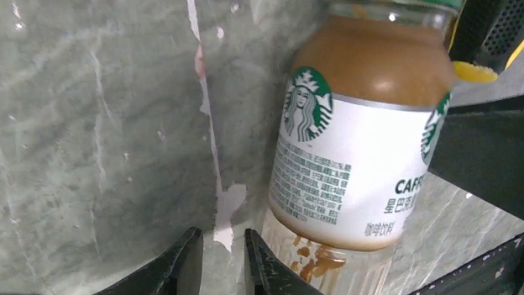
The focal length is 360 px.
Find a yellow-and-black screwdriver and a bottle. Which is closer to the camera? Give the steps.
Yellow-and-black screwdriver: at (504, 11), depth: about 14.0 cm
Bottle: at (373, 80), depth: about 10.0 cm
Compare the depths: 10.0 < 14.0
Answer: bottle
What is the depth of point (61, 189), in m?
0.120
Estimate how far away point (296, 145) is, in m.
0.118
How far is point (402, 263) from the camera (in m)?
0.237
